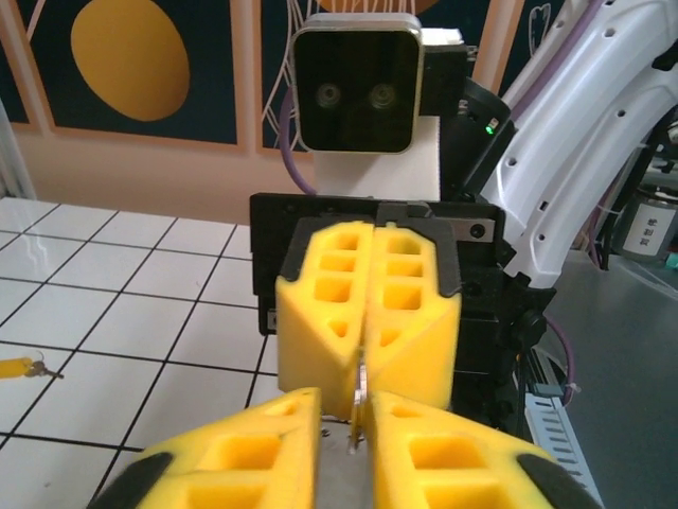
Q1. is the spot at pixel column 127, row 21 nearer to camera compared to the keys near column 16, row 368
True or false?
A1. false

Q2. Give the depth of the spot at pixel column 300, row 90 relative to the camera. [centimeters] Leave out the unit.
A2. 14.3

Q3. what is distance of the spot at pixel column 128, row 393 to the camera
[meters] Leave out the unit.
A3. 0.416

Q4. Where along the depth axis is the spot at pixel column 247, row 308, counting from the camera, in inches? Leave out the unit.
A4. 21.0

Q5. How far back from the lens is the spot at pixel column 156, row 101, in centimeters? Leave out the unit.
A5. 65.8

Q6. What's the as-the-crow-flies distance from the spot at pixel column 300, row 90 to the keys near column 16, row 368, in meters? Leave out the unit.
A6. 0.460

